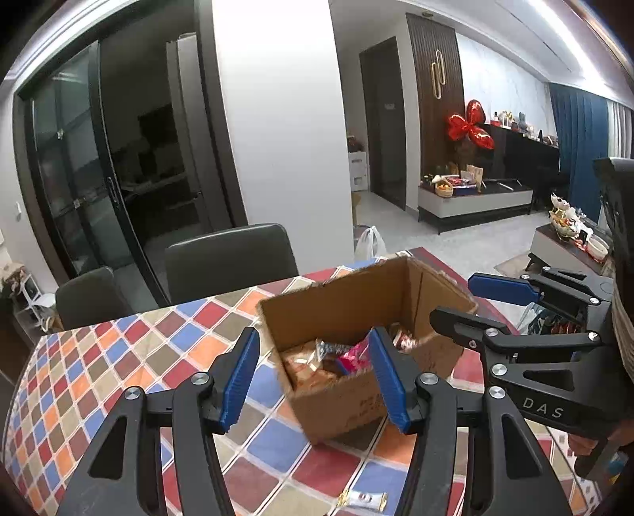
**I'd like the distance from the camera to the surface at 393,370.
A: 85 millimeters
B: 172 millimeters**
A

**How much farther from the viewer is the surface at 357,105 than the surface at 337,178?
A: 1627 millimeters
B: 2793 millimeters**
A

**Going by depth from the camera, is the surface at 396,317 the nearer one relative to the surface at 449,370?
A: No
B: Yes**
A

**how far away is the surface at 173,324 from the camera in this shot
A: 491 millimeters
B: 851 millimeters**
A

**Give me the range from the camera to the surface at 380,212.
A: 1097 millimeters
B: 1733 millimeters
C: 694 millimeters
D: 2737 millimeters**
D

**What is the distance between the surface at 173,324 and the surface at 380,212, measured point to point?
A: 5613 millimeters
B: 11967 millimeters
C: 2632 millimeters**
C

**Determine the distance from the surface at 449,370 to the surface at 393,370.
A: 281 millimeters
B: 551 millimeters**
A

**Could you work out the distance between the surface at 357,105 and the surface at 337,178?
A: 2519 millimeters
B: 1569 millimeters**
A

